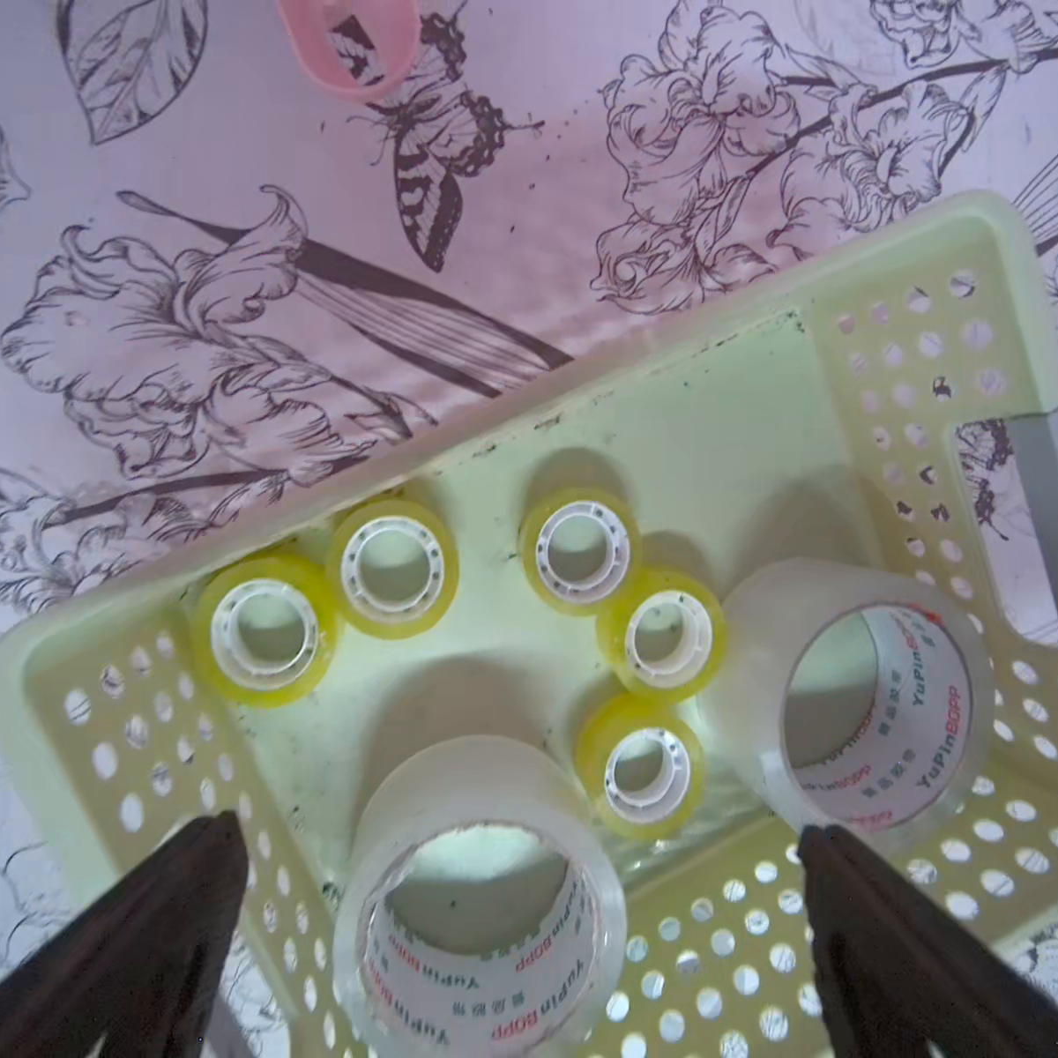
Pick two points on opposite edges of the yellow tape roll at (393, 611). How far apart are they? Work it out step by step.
Physical size ≈ 4.4 cm
Opposite edges: (331, 588), (454, 547)
Apparent size = √((454 - 331)² + (588 - 547)²) = 130 px
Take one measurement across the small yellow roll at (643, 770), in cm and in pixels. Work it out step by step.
Physical size ≈ 5.4 cm
Opposite edges: (607, 702), (676, 830)
Apparent size = √((676 - 607)² + (830 - 702)²) = 145 px
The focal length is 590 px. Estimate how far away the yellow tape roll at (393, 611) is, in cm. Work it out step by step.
Distance from the camera = focal length × physical size / apparent size = 590 × 4.4 / 130 = 20.0 cm
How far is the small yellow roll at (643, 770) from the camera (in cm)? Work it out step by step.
Distance from the camera = focal length × physical size / apparent size = 590 × 5.4 / 145 = 22.0 cm
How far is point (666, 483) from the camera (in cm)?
24.0
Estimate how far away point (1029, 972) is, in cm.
29.5
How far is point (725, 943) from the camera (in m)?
0.229
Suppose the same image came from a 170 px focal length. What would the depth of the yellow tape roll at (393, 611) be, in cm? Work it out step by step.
Distance from the camera = focal length × physical size / apparent size = 170 × 4.4 / 130 = 5.8 cm
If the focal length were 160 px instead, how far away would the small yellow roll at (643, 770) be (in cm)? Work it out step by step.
Distance from the camera = focal length × physical size / apparent size = 160 × 5.4 / 145 = 6.0 cm
